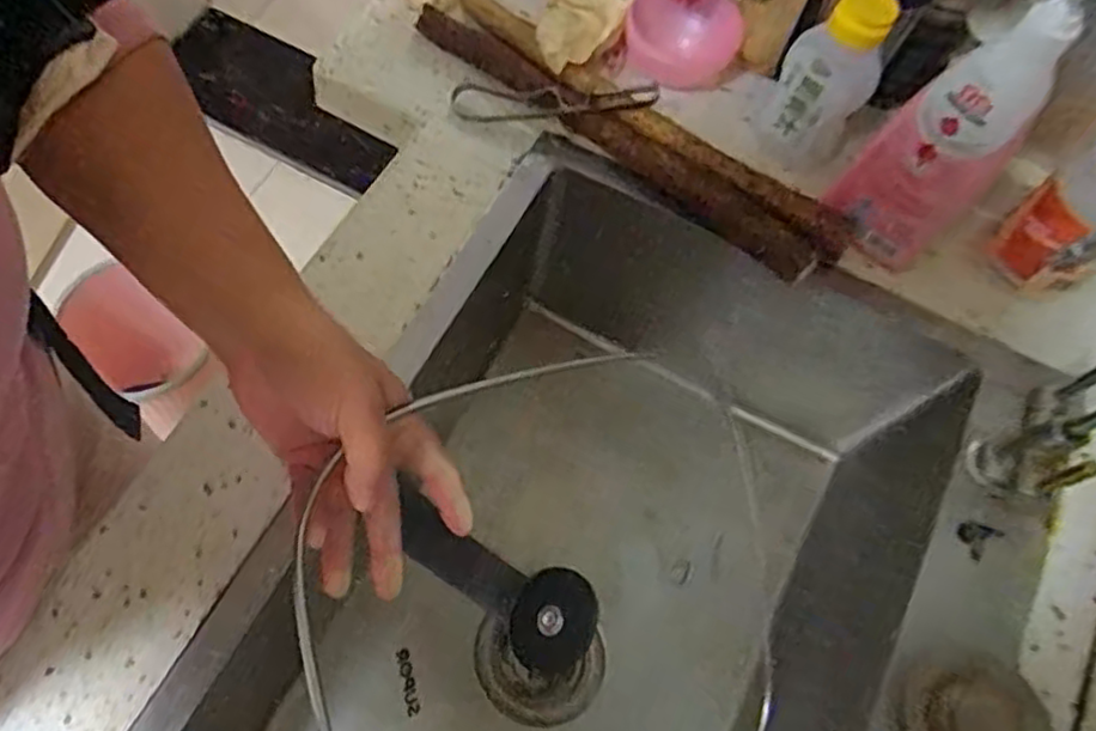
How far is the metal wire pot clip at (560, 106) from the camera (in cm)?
62.3
